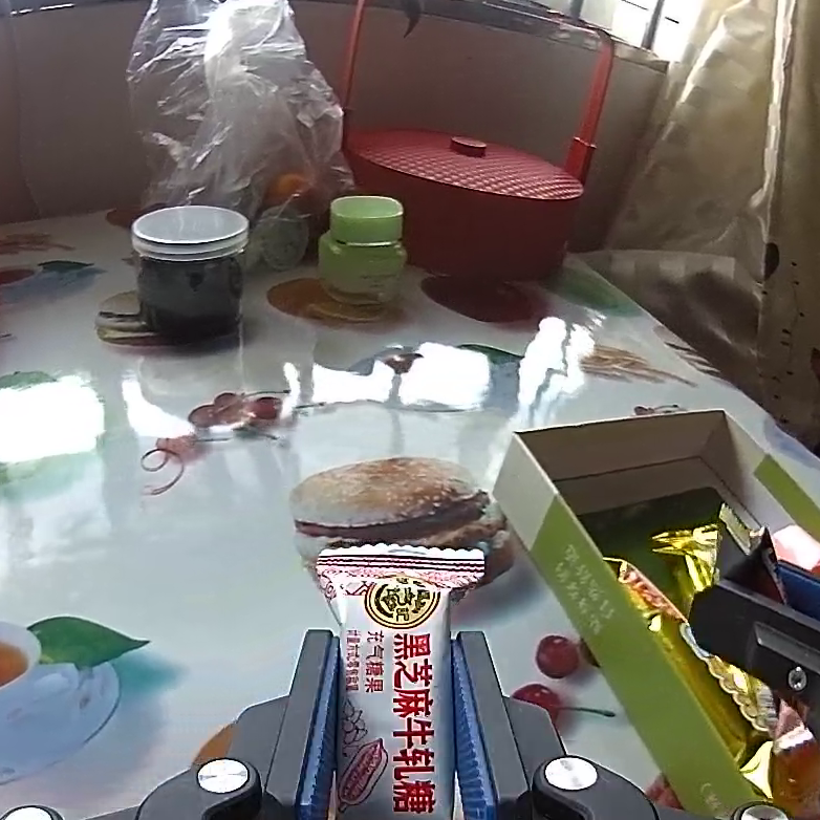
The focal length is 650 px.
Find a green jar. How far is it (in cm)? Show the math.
Position in the image: (360, 255)
Endpoints: (319, 251), (405, 251)
Span in pixels = 405 − 319 = 86 px
True span ≈ 5.7 cm
Depth = focal length × true span / span in pixels = 650 × 5.7 / 86 = 43.1 cm
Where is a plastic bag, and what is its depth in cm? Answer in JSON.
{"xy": [237, 117], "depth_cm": 38.0}
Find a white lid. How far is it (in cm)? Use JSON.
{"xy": [185, 231], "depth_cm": 34.0}
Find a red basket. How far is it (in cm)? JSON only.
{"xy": [488, 212], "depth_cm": 44.8}
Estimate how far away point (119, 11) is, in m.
0.413
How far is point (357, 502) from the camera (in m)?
0.282
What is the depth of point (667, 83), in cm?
67.0
